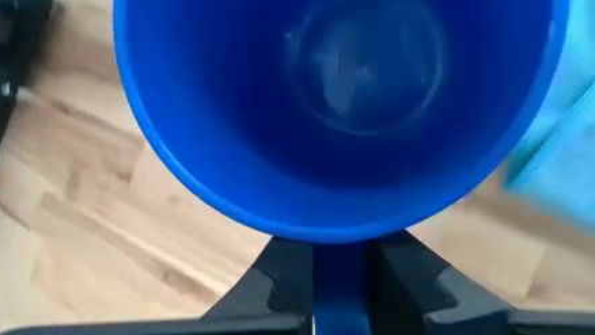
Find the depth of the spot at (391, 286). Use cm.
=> Along the camera's viewing axis, the spot at (391, 286) is 7.6 cm out.
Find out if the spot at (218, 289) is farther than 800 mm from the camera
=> no
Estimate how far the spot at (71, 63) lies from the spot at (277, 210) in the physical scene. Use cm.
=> The direct distance between the spot at (277, 210) and the spot at (71, 63) works out to 43.0 cm.
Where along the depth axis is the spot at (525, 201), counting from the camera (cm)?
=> The camera sees the spot at (525, 201) at a depth of 27.7 cm.
